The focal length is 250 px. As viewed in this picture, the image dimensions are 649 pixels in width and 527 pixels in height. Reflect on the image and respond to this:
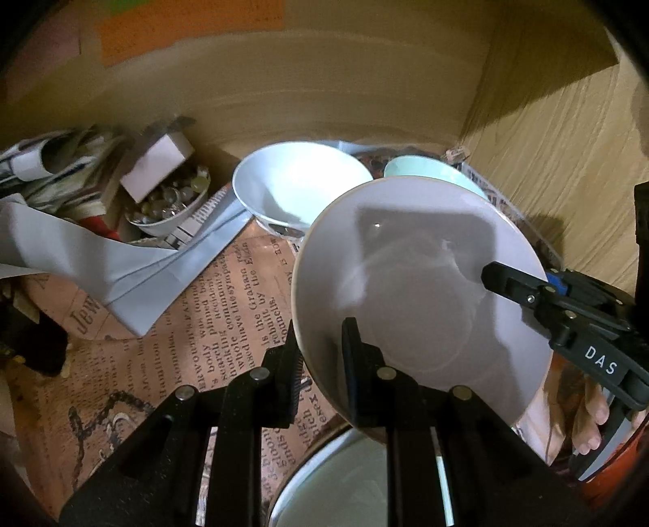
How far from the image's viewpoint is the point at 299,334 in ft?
0.314

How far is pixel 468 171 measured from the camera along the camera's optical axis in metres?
0.360

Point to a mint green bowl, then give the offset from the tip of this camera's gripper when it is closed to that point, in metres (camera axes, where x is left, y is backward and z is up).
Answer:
[437, 172], offset (-0.152, -0.163, 0.153)

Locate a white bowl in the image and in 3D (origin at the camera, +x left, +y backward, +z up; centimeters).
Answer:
(296, 183), at (3.3, -28.2, 9.2)

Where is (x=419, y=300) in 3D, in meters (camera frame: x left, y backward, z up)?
(-0.063, -0.156, -0.026)

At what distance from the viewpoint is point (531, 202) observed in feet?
0.840

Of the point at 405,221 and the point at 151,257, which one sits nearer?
the point at 405,221

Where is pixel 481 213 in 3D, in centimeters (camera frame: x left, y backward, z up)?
(-10.7, -14.3, 3.3)

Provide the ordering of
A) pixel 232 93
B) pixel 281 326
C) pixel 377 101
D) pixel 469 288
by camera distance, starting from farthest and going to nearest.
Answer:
pixel 377 101 > pixel 232 93 > pixel 281 326 > pixel 469 288

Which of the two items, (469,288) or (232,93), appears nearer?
(469,288)

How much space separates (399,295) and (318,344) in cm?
7.4

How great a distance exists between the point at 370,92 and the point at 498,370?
1.073 ft

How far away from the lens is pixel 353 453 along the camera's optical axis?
0.112 meters

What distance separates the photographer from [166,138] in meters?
0.174

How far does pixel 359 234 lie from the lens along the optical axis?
148mm

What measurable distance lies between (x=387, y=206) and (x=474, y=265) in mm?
78

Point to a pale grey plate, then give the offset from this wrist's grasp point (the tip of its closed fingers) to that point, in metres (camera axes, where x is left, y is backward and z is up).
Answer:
[421,284], offset (-0.066, -0.030, 0.019)

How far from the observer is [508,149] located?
0.270 m

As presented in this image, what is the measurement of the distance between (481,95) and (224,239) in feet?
1.411

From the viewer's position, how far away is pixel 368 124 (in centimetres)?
30.6
